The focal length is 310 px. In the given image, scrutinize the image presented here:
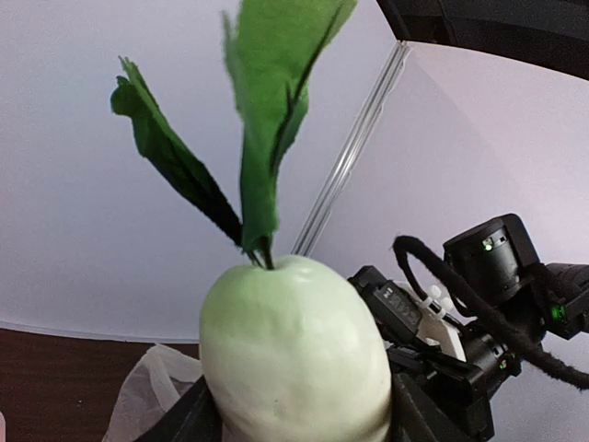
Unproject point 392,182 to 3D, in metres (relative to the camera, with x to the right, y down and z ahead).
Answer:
(0.215, -0.113, 0.713)

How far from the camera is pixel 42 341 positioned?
0.341 m

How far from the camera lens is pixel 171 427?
0.060 meters

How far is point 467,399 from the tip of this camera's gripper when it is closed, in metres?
0.128

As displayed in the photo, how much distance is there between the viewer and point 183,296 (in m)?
0.584

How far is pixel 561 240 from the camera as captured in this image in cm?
46.3

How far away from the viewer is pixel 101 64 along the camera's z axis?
0.334 meters

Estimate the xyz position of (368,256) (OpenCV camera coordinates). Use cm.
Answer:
(15.4, 6.0, 70.5)

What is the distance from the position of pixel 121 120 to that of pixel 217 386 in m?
0.454

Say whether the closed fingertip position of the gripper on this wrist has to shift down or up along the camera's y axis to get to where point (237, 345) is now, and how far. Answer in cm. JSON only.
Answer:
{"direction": "up", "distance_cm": 2.6}

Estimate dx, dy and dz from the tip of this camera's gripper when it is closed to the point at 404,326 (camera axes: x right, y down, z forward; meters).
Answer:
(0.062, 0.006, 0.085)

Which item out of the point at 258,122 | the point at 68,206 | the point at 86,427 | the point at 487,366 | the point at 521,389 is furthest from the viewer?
the point at 521,389

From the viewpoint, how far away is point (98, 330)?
456mm

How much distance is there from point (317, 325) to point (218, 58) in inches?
20.82

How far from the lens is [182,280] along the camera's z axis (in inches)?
22.52

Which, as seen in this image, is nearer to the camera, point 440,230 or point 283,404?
point 283,404

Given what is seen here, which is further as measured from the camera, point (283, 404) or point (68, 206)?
point (68, 206)

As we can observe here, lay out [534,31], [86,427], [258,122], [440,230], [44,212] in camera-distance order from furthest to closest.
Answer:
[534,31] → [440,230] → [44,212] → [86,427] → [258,122]

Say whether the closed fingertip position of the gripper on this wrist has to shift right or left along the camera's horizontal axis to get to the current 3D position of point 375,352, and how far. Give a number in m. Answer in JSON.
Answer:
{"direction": "right", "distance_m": 0.018}

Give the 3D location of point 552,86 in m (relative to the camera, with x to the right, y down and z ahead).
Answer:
(0.591, -0.340, 0.511)

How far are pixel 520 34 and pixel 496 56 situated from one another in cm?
130.2

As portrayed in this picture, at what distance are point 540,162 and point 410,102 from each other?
366 mm

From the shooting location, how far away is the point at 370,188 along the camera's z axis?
2.445 ft

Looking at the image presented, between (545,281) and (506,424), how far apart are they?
44.9cm

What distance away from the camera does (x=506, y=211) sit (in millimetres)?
543

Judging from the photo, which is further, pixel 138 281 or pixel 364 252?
pixel 364 252

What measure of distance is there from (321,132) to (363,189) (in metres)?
0.175
